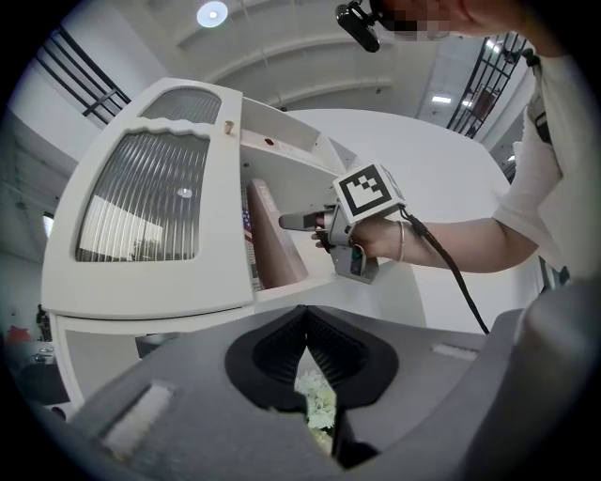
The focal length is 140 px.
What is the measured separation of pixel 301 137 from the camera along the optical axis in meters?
0.59

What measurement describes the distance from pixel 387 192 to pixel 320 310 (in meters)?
0.15

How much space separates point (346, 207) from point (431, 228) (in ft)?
0.42

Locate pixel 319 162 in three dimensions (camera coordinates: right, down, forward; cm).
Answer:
(5.9, -25.2, 43.2)

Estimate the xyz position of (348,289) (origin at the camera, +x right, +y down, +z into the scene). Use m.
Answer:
(0.265, 0.290, 0.753)

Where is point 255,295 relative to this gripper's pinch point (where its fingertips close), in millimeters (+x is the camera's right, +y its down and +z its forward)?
(-68, 22, 64)

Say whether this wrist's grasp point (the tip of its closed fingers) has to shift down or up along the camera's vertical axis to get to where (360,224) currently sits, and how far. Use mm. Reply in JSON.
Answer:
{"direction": "up", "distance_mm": 75}

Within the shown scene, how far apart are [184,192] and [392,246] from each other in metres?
0.31

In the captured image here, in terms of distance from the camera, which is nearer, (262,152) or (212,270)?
(212,270)

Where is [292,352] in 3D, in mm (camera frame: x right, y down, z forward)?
(-6, 80, 83)

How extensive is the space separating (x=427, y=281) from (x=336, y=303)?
19.12 inches

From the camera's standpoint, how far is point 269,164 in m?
0.35

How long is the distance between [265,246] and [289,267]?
8.4cm

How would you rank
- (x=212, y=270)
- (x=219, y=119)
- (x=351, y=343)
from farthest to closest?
(x=219, y=119), (x=212, y=270), (x=351, y=343)

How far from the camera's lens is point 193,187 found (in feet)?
0.56

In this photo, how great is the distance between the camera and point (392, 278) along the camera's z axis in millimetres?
642

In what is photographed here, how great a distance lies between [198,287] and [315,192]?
478 millimetres

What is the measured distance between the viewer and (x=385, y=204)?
0.494 ft

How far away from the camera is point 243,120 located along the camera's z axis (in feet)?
1.43

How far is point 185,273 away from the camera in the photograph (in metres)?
0.13

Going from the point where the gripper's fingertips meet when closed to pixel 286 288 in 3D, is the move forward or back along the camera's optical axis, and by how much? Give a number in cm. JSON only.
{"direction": "forward", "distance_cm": 10.0}

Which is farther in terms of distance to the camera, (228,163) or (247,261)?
(228,163)

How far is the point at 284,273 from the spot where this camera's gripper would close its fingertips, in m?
0.21

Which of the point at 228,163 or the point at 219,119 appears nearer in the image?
the point at 228,163

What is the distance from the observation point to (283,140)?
1.892 feet

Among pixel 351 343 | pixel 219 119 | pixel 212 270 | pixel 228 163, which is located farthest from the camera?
pixel 219 119

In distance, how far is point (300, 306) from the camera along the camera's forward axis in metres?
0.10
